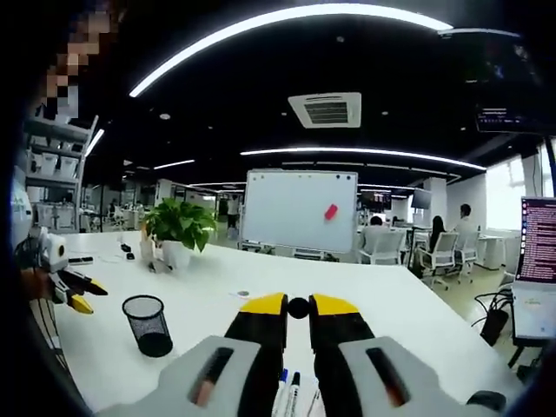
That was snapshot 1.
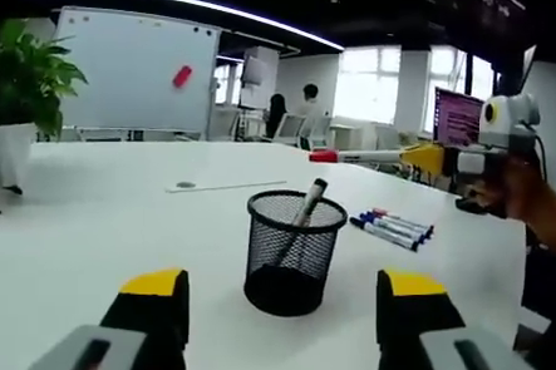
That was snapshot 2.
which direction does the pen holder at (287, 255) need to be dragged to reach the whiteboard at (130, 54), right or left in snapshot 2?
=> Left
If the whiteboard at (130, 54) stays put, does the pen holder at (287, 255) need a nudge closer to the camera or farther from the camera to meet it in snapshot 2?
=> Farther
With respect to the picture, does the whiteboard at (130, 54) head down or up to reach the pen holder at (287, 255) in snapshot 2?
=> Down
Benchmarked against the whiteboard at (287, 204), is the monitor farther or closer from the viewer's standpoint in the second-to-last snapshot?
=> Farther
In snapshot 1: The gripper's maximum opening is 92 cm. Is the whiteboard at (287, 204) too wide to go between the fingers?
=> Nope
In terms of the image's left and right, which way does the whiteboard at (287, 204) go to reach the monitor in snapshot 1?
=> Right
